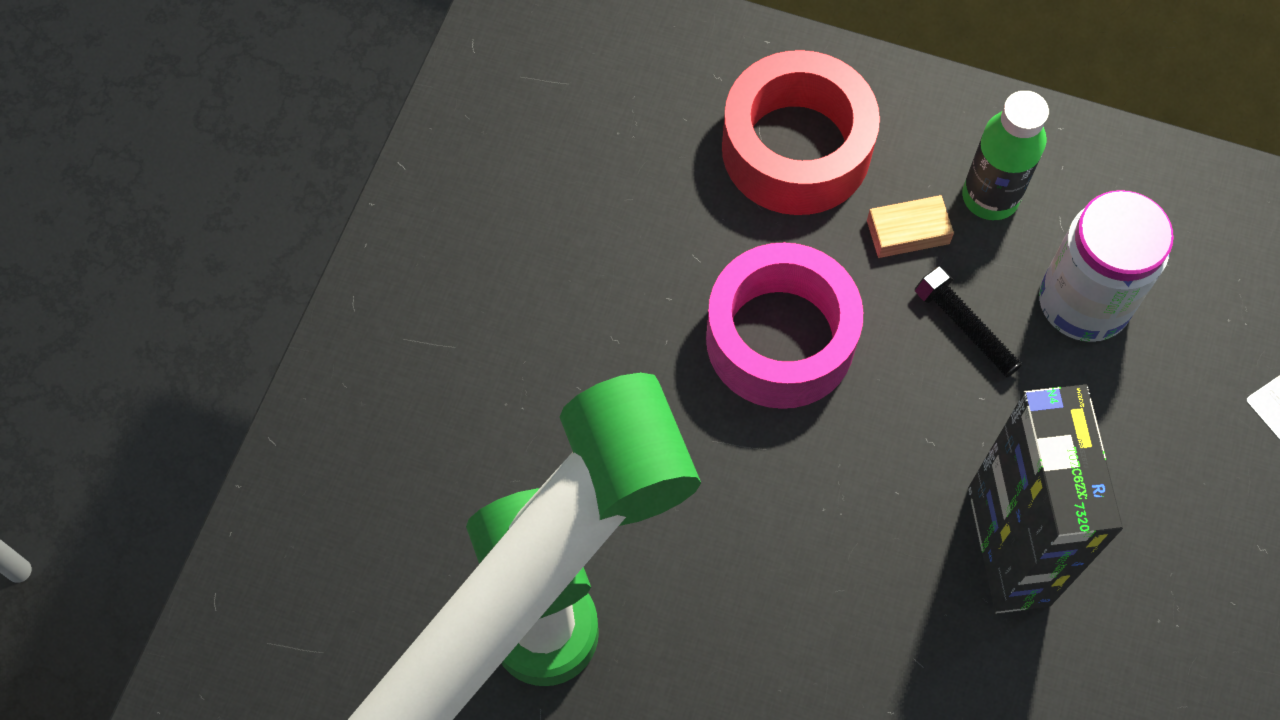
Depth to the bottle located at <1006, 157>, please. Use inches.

44.8 in

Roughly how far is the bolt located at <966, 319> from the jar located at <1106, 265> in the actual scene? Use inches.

4.7 in

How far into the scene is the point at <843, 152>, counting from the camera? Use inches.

46.6 in

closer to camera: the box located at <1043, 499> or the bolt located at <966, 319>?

the box

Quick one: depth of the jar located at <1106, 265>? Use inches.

42.4 in

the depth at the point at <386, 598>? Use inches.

43.5 in

